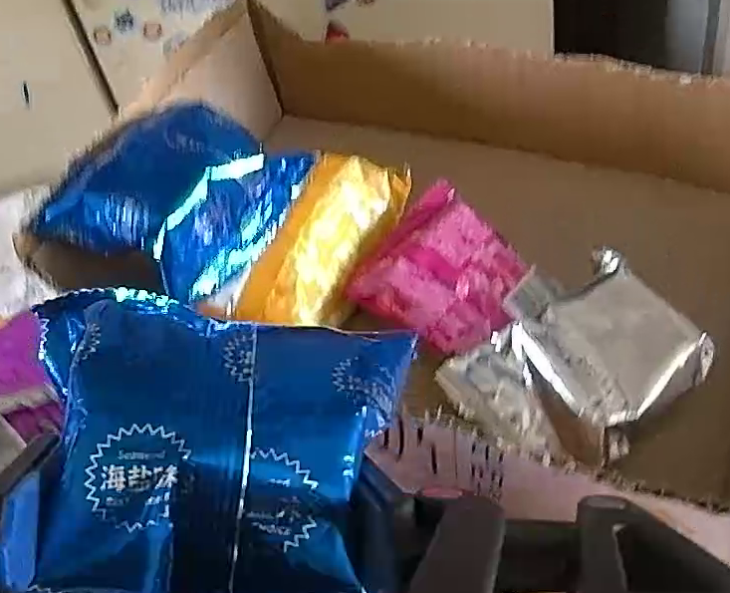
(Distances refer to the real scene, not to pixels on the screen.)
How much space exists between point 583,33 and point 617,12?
0.100ft

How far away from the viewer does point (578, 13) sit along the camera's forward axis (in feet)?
1.550

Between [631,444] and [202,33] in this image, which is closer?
[631,444]

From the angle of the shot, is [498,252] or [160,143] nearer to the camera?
[160,143]

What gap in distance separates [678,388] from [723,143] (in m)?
0.136

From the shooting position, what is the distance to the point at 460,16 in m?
0.397

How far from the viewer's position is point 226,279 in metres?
0.268

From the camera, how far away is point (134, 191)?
251mm

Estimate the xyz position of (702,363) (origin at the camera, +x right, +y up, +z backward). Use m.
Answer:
(0.126, -0.024, -0.253)

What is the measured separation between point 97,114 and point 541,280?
275 mm

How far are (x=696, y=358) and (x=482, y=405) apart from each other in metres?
0.082

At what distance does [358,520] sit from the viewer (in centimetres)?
11.1

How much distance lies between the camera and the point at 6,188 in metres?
0.438

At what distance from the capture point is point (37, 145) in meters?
0.418

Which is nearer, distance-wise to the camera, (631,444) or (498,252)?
(631,444)

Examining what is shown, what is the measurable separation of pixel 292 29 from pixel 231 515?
1.094ft

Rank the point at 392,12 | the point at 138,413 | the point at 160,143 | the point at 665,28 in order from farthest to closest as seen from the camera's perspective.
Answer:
1. the point at 665,28
2. the point at 392,12
3. the point at 160,143
4. the point at 138,413

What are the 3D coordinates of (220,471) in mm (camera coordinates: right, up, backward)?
(-21, -27, -109)

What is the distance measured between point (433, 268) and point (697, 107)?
15.2 centimetres

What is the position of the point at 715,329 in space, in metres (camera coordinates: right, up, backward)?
(0.151, -0.014, -0.290)

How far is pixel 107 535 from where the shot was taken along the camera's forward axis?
102 millimetres

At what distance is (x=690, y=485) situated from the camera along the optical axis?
0.246 m

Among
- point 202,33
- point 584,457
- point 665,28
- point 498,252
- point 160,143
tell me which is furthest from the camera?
point 665,28
